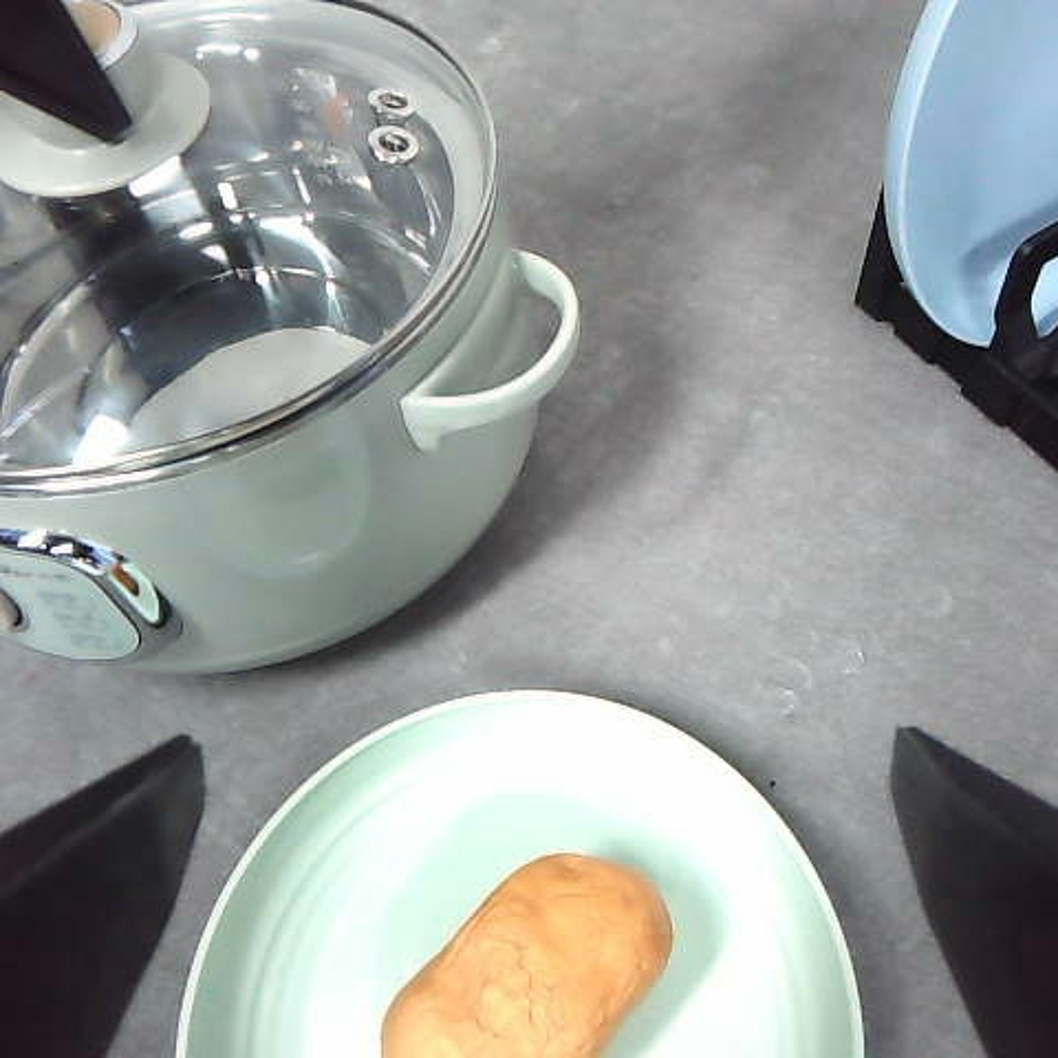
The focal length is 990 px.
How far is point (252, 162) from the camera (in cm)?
41.3
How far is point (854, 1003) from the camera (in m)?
0.286
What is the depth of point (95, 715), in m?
0.385
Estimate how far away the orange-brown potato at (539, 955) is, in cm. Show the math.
Actual size ≈ 6.6 cm
Edge pixels: (437, 955), (668, 955)
Apparent size = 668 - 437 = 231 px
Depth = focal length · actual size / apparent size = 990 · 6.6 / 231 = 28.3 cm
